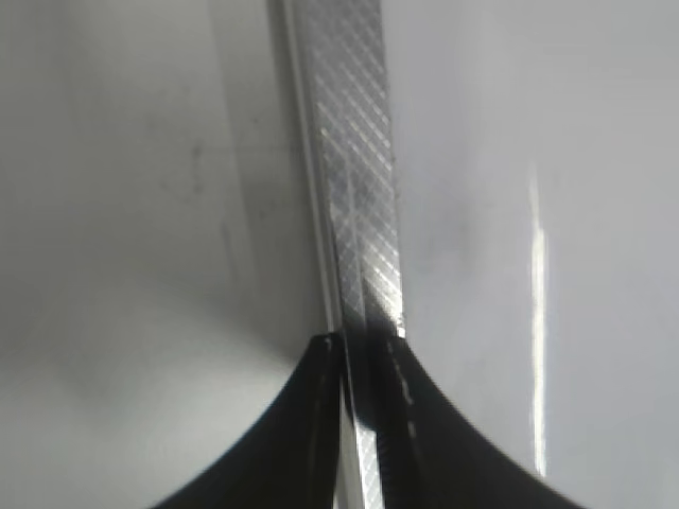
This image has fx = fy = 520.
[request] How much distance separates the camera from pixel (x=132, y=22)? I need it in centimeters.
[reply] Looks like 9.5 centimeters.
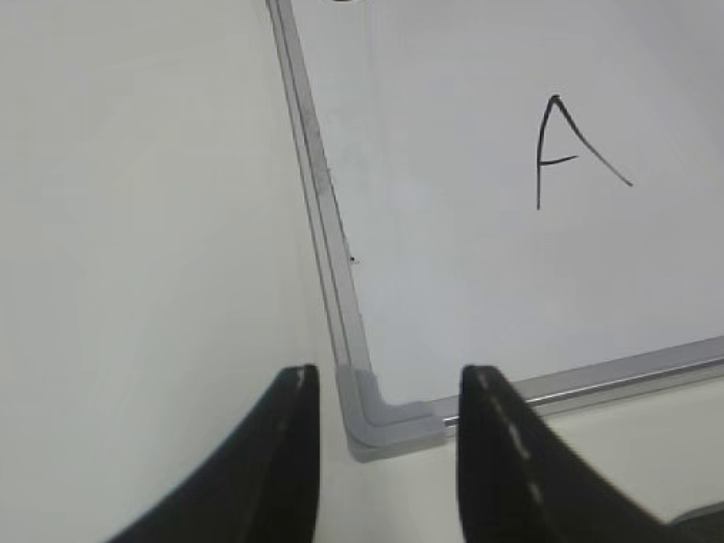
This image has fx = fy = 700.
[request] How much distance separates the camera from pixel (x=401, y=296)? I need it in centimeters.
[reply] Looks like 39.9 centimeters.
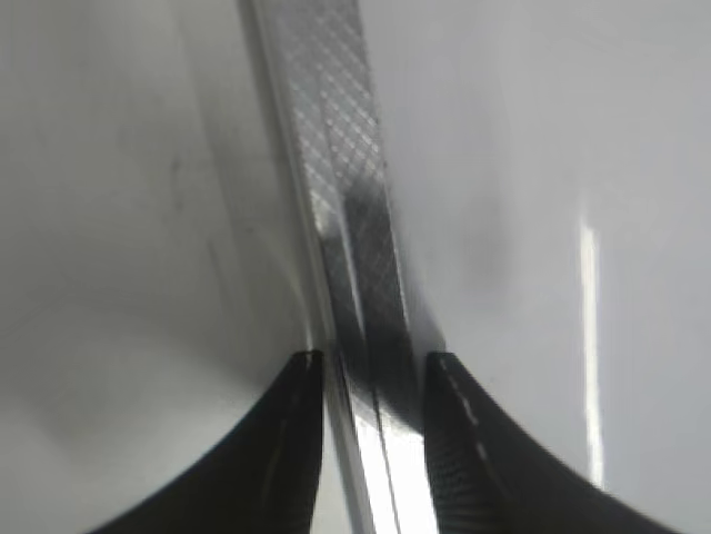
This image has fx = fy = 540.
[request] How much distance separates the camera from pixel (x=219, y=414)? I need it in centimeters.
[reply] Looks like 12.4 centimeters.
